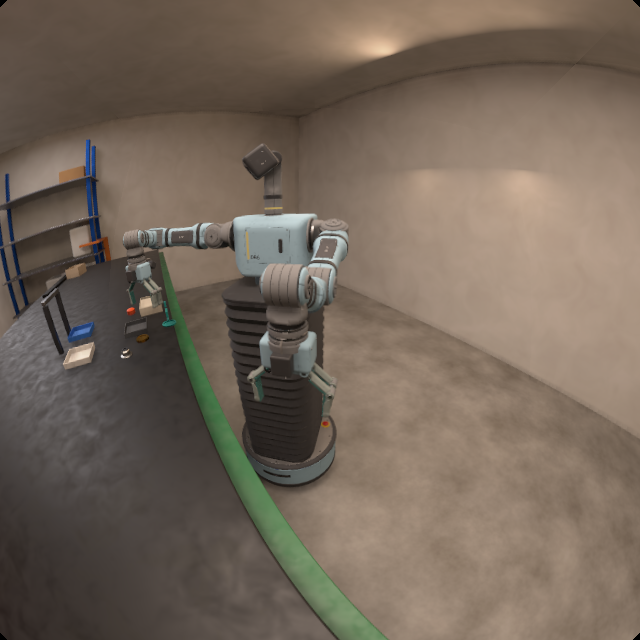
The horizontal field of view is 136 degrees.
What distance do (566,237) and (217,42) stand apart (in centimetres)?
342.5

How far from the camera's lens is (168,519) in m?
0.349

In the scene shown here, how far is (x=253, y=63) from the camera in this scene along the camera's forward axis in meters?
1.855

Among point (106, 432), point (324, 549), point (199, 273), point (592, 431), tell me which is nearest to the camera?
point (106, 432)

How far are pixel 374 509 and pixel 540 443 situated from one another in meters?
1.303

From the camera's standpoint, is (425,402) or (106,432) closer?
(106,432)

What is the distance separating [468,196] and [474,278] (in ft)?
2.701

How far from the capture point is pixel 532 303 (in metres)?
1.901

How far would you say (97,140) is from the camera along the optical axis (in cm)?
233.2

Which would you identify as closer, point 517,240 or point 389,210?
point 517,240

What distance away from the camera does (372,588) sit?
0.722m

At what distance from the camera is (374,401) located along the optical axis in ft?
6.142

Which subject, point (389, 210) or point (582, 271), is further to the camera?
point (389, 210)

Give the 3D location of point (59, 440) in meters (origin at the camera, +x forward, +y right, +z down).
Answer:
(0.432, -0.707, 0.327)

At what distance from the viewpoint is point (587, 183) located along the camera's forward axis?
1163mm

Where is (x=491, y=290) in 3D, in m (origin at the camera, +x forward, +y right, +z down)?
(2.243, 1.665, -0.286)

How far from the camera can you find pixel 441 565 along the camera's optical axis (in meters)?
0.774

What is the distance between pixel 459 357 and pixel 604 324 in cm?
146.7

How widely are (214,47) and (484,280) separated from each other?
3432mm

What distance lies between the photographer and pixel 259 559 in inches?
12.22

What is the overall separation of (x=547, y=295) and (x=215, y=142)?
15.709 ft

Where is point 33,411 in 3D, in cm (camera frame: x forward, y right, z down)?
(48.3, -94.0, 30.0)

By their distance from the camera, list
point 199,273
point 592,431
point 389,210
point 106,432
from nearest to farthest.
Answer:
point 106,432 → point 592,431 → point 389,210 → point 199,273
